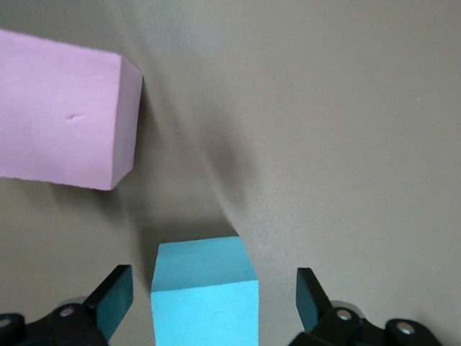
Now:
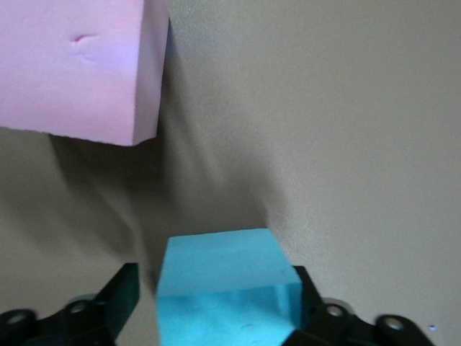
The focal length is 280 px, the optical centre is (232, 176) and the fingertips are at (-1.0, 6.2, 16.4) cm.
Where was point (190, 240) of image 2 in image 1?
[176, 246]
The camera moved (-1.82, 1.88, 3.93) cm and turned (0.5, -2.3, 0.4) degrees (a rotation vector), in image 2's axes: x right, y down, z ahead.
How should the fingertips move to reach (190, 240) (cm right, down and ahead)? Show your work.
Same point in image 1: (176, 246)
Lens distortion: small
Without the rotation = (176, 246) rotated by (-0.5, 2.3, -0.4) degrees = (188, 248)
Disparity in y = 248 − 240 = 8 px, too small to triangulate
Depth by eye ≈ 16.0 cm
Right of the camera = (x − centre x) × depth ÷ focal length = (190 − 232) × 16.0 ÷ 280 = -2.4 cm
Down from the camera = (y − centre y) × depth ÷ focal length = (240 − 176) × 16.0 ÷ 280 = 3.7 cm
Offset = (right, down, depth) − fingertips = (-2.4, 3.7, 16.0) − (-1.0, 6.2, 16.4) = (-1.4, -2.5, -0.4) cm
If I closed now, would that point be between the fingertips? no
